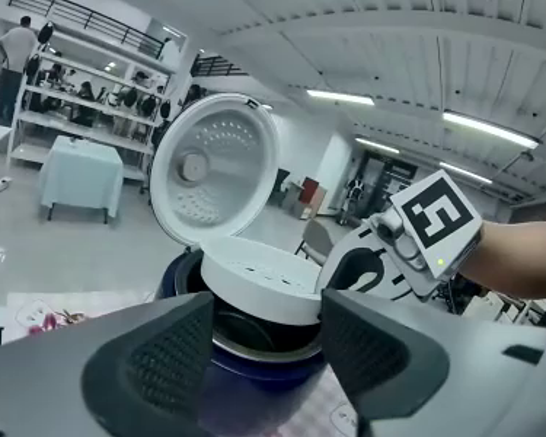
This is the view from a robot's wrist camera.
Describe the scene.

A gripper's dark padded fingers face a blue cooker with its round lid open and a white steamer tray at its top. Another hand-held gripper with a black-and-white square marker reaches in from the right. Behind is a large bright room with shelves, a cloth-covered table, a chair and ceiling lights.

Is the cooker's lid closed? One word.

No

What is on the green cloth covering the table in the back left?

The cloth is pale blue, not green.

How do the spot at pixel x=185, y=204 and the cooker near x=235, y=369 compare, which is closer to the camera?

the cooker near x=235, y=369

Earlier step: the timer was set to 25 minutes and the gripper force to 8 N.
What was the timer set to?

The timer was set to 25 minutes.

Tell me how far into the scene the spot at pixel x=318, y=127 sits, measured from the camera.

182.7 inches

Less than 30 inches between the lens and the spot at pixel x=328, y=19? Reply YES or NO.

NO

